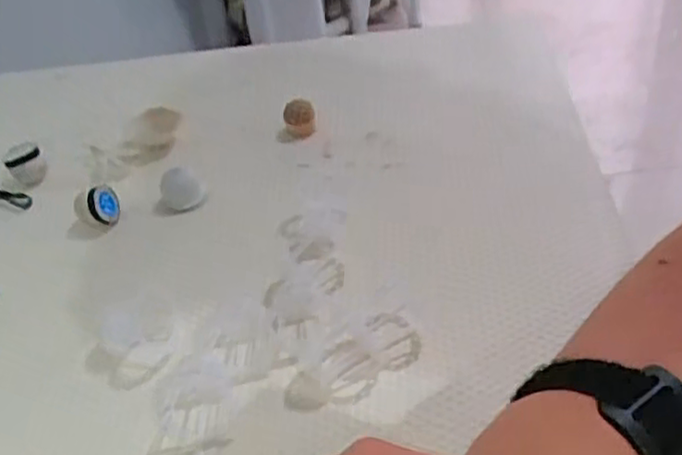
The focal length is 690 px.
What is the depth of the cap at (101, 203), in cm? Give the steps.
Edge pixels: (103, 185), (103, 225)
Actual size ≈ 2.8 cm
Size in the image = 225 - 185 = 40 px
Depth = focal length × actual size / size in the image = 690 × 2.8 / 40 = 48.3 cm
